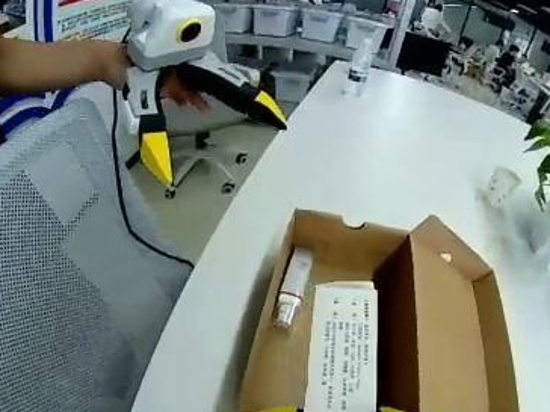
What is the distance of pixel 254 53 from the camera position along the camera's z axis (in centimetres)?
288.9

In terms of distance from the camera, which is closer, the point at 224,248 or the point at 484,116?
the point at 224,248

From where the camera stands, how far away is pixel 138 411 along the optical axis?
10.86 inches

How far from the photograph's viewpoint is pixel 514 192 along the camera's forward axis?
2.262 feet

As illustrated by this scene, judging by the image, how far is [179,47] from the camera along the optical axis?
273 mm

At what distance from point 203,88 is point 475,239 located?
0.532 meters

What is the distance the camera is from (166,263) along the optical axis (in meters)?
0.406

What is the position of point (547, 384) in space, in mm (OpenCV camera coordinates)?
(397, 253, 285)

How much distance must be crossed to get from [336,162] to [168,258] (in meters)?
0.415

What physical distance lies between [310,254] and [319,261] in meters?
0.031

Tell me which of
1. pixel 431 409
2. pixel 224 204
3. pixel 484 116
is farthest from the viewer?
pixel 224 204

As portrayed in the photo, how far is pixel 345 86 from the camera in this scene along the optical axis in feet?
3.668

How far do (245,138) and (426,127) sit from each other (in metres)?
1.533

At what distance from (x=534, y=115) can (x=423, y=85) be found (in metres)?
4.460

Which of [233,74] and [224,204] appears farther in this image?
[224,204]

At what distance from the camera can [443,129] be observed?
93.7cm

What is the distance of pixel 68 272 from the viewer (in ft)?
0.832

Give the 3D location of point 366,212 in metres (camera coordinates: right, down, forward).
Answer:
(0.162, 0.009, 0.552)

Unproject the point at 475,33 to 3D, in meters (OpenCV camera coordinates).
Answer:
(3.445, -3.460, 4.499)

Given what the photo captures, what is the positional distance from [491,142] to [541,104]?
479.2 centimetres

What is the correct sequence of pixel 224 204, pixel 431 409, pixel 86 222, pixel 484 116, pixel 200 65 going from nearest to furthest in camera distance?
pixel 431 409 < pixel 86 222 < pixel 200 65 < pixel 484 116 < pixel 224 204

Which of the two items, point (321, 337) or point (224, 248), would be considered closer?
point (321, 337)

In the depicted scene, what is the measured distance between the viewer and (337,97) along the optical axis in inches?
39.89
